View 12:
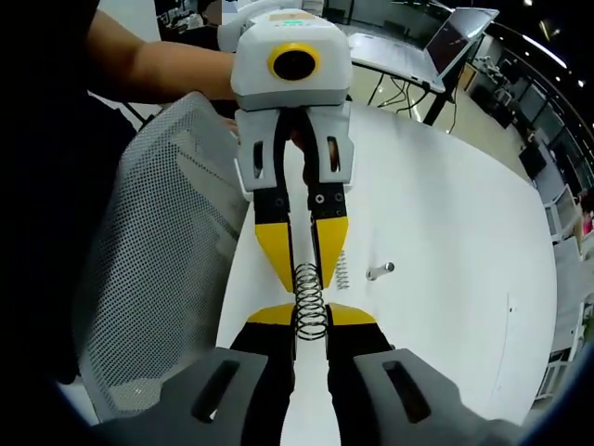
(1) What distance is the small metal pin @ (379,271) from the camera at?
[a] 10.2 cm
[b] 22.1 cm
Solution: [b] 22.1 cm
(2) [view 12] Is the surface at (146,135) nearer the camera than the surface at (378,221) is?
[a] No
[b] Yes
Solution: [b] Yes
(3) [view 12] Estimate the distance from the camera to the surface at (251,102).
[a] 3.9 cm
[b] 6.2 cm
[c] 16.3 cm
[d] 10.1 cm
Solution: [d] 10.1 cm
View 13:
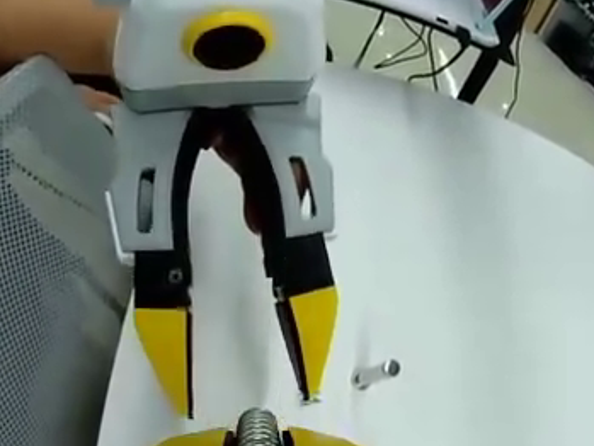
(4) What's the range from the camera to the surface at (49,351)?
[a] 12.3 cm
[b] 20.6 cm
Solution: [b] 20.6 cm
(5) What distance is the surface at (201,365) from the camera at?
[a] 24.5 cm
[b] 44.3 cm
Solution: [a] 24.5 cm
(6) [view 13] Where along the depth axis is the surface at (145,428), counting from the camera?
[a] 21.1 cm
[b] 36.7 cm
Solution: [a] 21.1 cm
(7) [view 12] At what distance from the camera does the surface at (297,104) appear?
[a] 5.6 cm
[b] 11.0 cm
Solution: [b] 11.0 cm
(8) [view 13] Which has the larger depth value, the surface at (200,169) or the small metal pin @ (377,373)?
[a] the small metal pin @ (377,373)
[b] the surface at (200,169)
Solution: [b] the surface at (200,169)
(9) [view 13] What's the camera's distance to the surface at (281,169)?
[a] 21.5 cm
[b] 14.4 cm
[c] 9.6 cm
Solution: [b] 14.4 cm
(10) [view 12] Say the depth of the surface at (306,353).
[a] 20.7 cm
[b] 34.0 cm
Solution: [a] 20.7 cm
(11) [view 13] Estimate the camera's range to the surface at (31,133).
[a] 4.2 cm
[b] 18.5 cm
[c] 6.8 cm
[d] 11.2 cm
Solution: [b] 18.5 cm
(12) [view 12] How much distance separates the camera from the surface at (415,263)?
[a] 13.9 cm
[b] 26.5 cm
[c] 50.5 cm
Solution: [b] 26.5 cm
